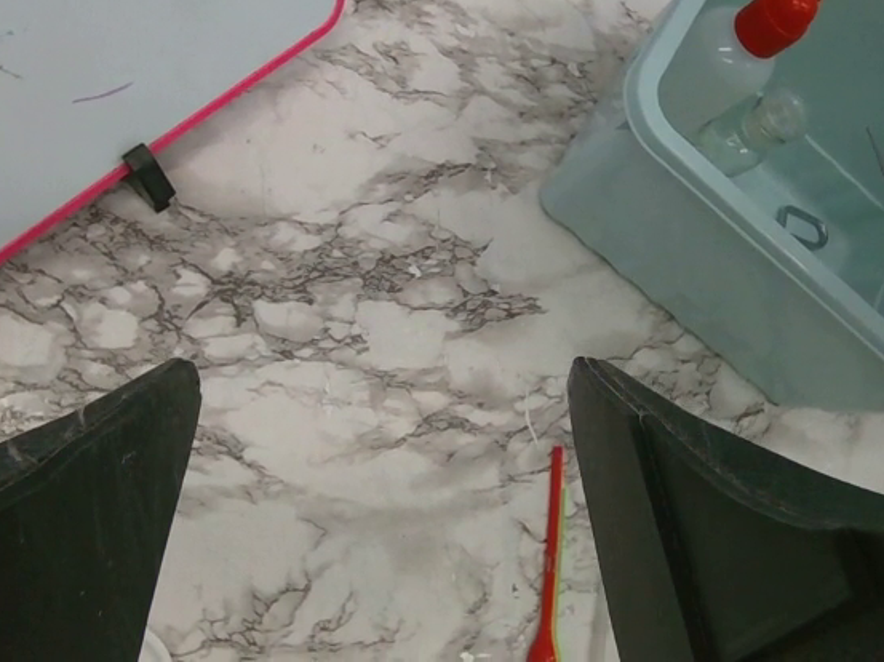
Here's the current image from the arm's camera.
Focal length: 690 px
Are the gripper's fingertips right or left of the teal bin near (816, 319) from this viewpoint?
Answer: left
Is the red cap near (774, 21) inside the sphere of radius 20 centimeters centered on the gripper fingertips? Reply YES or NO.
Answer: NO
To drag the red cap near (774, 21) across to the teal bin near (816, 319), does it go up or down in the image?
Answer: down
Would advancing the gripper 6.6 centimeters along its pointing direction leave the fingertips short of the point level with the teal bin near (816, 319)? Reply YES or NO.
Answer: YES
